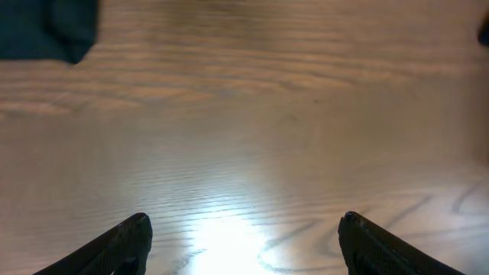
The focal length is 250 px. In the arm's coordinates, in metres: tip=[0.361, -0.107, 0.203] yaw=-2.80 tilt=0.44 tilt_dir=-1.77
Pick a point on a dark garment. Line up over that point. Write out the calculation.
Dark garment: at (48, 27)
Spot straight below the gripper: (204, 150)
Error right in the image ≈ -0.142 m
Error up in the image ≈ 0.122 m
Image right, in the arm's axes = (cos(yaw), sin(yaw)) = (cos(-2.80), sin(-2.80)) = (-0.942, -0.335)
Image up, in the arm's axes = (-sin(yaw), cos(yaw)) = (0.335, -0.942)
Move = error right * image right + error up * image up = -0.142 * (-0.942, -0.335) + 0.122 * (0.335, -0.942) = (0.175, -0.067) m
New position = tip + move = (0.361, -0.107) + (0.175, -0.067) = (0.536, -0.174) m
Length of the move = sqrt(0.175^2 + (-0.067)^2) = 0.187 m
Lined up before moving (within 0.02 m)? 0.187 >= 0.02, so no
